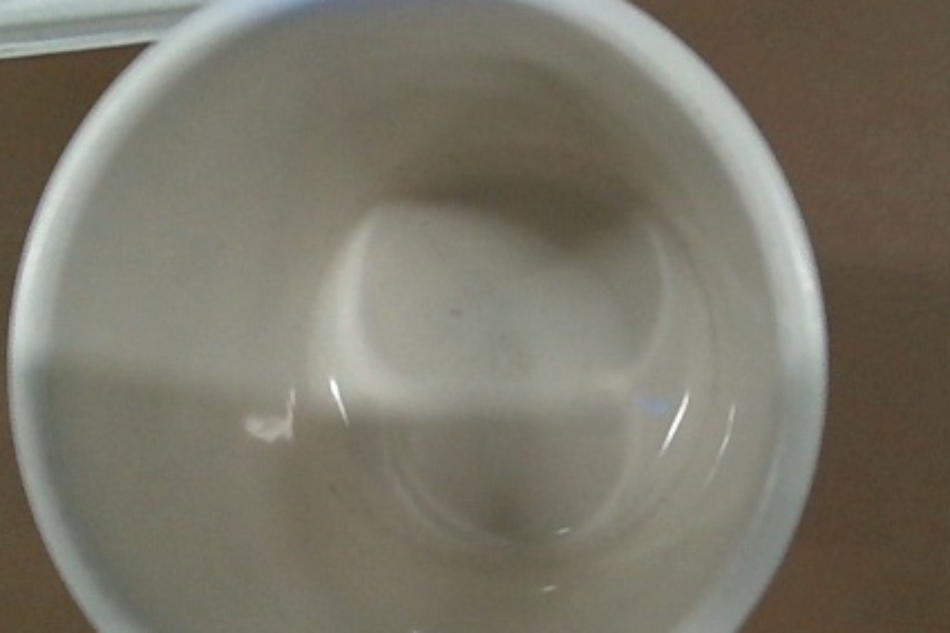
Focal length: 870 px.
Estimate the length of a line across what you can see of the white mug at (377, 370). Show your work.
Actual size ~ 9.5 cm
Endpoints: (12, 370), (823, 370)
Size in the image = 823 - 12 = 811 px
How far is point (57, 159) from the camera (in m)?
0.29
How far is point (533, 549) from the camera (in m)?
0.19
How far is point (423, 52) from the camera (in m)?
0.12
